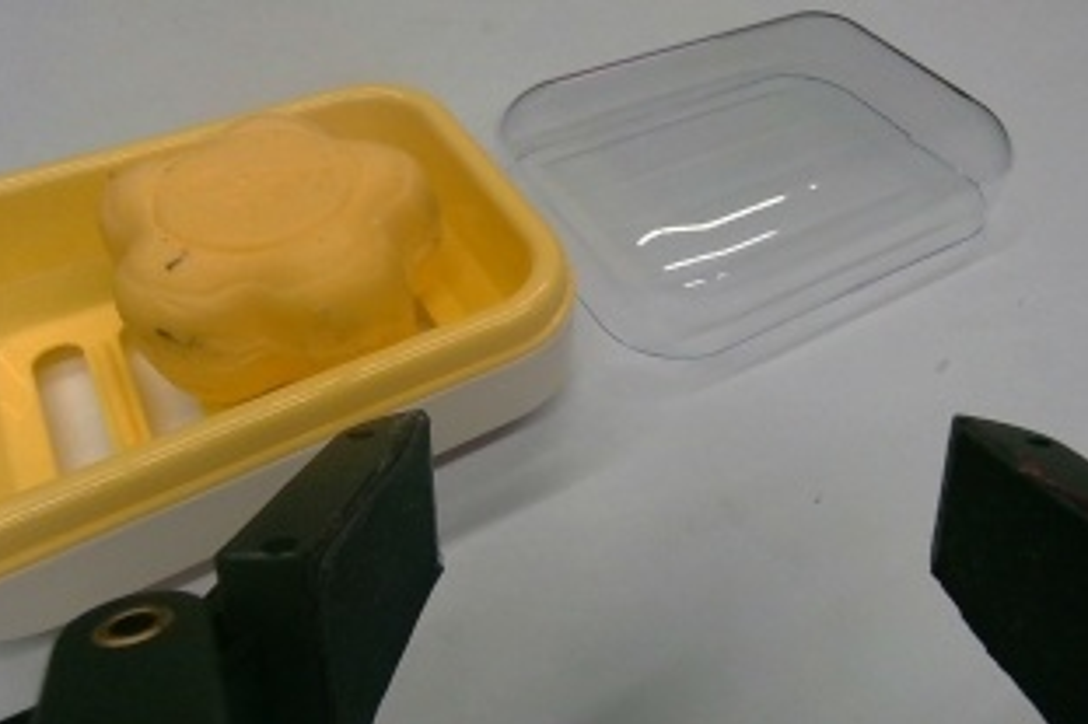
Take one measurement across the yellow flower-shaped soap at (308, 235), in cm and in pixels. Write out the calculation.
Physical size ≈ 6.0 cm
Edges: (121, 308), (428, 189)
Apparent size = √((428 - 121)² + (308 - 189)²) = 329 px
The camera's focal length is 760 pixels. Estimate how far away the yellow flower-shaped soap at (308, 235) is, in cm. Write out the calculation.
Depth = focal length · physical size / apparent size = 760 · 6.0 / 329 = 13.9 cm
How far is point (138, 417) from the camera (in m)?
0.156
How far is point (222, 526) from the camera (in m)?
0.132
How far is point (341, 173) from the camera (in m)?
0.148
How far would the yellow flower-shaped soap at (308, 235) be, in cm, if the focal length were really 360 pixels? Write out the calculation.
Depth = focal length · physical size / apparent size = 360 · 6.0 / 329 = 6.6 cm
